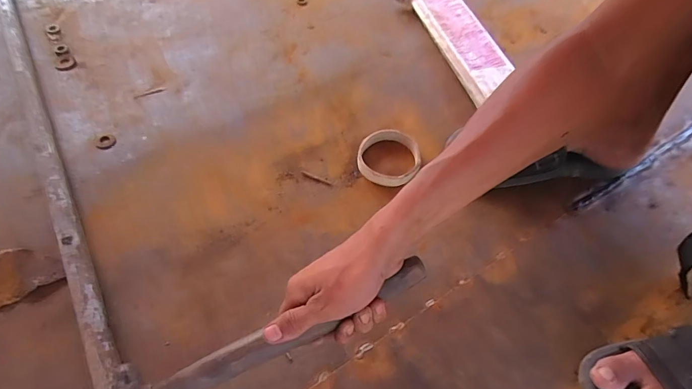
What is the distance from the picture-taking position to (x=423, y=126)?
626 millimetres

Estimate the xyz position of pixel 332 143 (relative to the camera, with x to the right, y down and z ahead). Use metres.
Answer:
(-0.020, -0.074, 0.594)

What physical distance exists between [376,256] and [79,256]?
33.1cm

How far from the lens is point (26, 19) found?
0.69 m

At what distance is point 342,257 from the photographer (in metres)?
0.34

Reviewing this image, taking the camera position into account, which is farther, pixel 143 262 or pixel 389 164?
pixel 389 164

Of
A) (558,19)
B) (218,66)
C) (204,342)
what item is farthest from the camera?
(558,19)

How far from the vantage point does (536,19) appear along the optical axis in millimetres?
814

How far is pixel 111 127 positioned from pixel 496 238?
543 millimetres

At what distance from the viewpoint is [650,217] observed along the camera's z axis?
1.813ft

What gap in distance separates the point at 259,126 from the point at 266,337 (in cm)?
34.8

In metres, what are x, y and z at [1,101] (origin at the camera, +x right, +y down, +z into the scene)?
(-0.497, -0.133, 0.578)

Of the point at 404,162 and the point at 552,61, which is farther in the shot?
the point at 404,162

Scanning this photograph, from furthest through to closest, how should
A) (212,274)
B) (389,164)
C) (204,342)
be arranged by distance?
(389,164), (212,274), (204,342)

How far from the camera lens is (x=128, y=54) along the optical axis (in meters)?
0.66

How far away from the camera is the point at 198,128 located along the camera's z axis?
1.929ft

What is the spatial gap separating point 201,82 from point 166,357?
412 millimetres

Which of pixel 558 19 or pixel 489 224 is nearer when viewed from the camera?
pixel 489 224

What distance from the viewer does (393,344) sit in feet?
1.40

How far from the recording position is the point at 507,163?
0.35 meters

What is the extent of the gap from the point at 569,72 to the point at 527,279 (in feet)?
0.84

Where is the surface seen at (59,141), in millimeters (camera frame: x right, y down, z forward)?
(-390, -71, 545)

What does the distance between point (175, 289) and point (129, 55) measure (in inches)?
16.77
